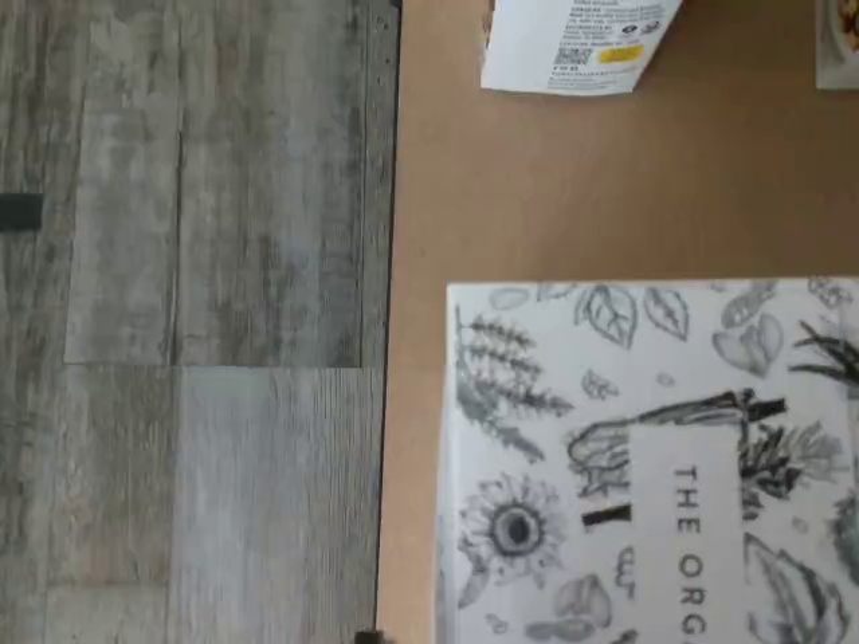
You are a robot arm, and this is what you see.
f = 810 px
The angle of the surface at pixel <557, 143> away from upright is 90 degrees.
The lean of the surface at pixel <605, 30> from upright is 0 degrees.
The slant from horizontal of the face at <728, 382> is 5 degrees.
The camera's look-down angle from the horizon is 82 degrees.
